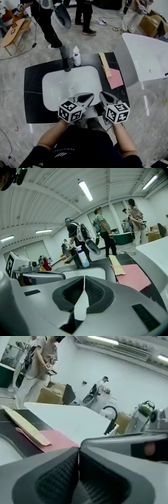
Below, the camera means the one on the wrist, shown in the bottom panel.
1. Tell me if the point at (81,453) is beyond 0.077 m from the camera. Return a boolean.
True
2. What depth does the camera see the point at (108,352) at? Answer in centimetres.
Roughly 375.8 cm.
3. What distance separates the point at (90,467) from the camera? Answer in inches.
Maybe 3.9 in.
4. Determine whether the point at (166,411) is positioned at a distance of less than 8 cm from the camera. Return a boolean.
False
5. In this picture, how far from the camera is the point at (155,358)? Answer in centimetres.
It's about 326.1 cm away.
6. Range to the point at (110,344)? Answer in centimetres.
The point at (110,344) sits about 354.2 cm away.
